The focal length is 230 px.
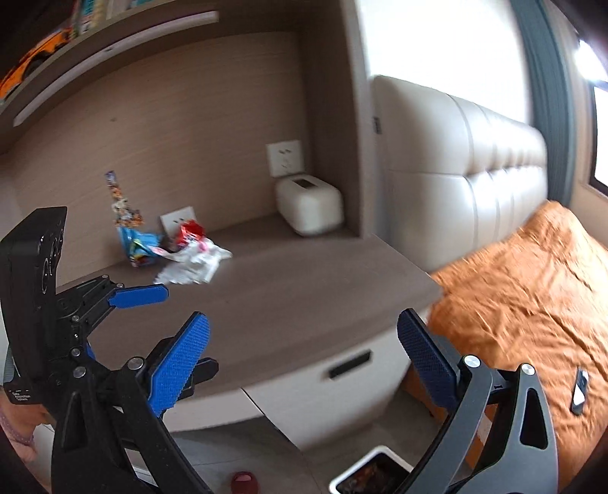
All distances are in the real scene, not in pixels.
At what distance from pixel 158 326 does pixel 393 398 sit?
95.8 cm

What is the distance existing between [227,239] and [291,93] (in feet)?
1.276

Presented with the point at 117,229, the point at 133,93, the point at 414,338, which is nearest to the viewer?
the point at 414,338

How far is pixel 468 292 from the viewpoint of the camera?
23.75 inches

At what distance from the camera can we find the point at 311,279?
0.374m

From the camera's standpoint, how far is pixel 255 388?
271 mm

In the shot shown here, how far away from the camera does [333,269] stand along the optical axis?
39.0cm

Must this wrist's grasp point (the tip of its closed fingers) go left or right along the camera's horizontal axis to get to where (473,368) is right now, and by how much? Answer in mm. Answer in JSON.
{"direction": "right", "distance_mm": 59}

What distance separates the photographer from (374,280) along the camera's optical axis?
35.4 centimetres

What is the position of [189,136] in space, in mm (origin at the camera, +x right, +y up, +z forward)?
(-262, 260, 444)

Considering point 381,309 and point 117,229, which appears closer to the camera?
point 381,309

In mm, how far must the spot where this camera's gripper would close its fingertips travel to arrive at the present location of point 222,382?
181

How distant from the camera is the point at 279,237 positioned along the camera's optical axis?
0.502 metres

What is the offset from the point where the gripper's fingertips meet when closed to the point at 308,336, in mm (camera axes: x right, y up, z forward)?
(5, -73, 150)

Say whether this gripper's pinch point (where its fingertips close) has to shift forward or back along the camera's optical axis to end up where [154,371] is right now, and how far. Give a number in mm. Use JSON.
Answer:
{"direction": "back", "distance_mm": 69}

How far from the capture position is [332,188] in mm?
467

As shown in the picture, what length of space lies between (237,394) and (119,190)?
1.721 feet

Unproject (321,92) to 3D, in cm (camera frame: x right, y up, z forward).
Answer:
(3.8, 33.5, 41.5)

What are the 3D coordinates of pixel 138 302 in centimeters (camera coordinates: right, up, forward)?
(-14.8, -4.8, 16.8)

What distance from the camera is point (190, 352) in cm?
8.5

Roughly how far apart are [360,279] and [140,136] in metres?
0.561

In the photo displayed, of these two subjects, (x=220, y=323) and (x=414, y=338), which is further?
(x=220, y=323)

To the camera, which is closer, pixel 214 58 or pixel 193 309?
pixel 193 309

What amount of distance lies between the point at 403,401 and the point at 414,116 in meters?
1.057

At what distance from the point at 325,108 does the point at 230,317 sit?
1.434 feet

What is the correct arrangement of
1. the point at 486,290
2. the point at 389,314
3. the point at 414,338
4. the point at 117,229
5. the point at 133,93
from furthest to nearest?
the point at 486,290 → the point at 117,229 → the point at 133,93 → the point at 389,314 → the point at 414,338

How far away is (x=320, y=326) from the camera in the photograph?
29.1 cm
